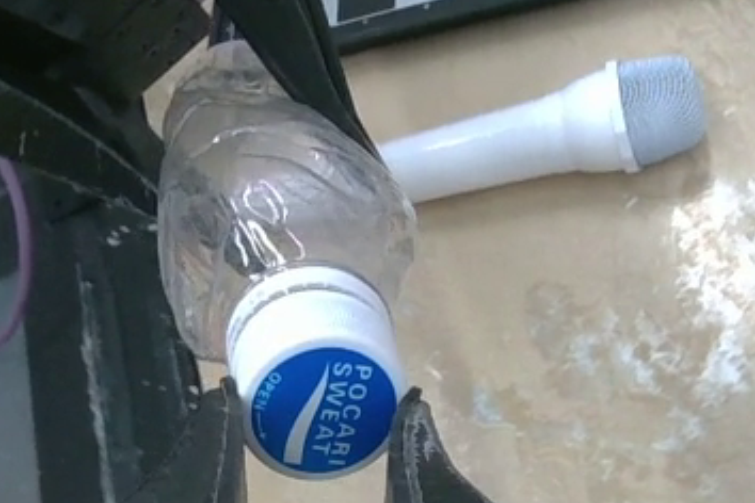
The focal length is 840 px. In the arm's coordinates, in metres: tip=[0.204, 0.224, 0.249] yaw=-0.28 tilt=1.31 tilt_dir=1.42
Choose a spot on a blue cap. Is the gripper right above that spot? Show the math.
Blue cap: at (316, 397)
Spot straight below the gripper: (320, 414)
Offset right in the picture ≈ 0.004 m
Offset up in the picture ≈ -0.001 m
Picture right, in the arm's axes = (cos(yaw), sin(yaw)) = (cos(-0.28), sin(-0.28)) = (0.961, -0.276)
Picture up, in the arm's axes = (-sin(yaw), cos(yaw)) = (0.276, 0.961)
Move = offset right × picture right + offset up × picture up = 0.004 × (0.961, -0.276) + (-0.001) × (0.276, 0.961) = (0.004, -0.002) m
Target = tip + move = (0.204, 0.224) + (0.004, -0.002) = (0.208, 0.222) m
Length of the move = √(0.004² + (-0.002)²) = 0.004 m
Lined up (within 0.02 m)? 0.004 < 0.02, so yes
